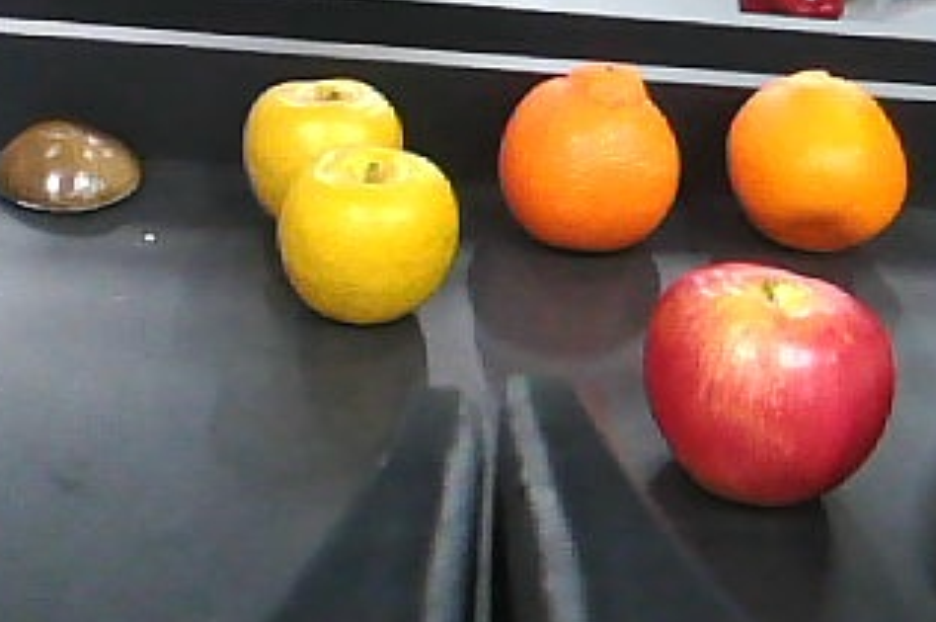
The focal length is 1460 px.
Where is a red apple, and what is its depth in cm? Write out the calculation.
Position in the image: (765, 356)
Edges: (644, 356), (885, 416)
Apparent size = sqrt((885 - 644)^2 + (416 - 356)^2) = 248 px
True size ≈ 9.5 cm
Distance = focal length * true size / apparent size = 1460 * 9.5 / 248 = 55.9 cm
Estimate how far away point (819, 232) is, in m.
0.781
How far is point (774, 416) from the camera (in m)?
0.548
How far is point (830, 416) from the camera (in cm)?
55.2
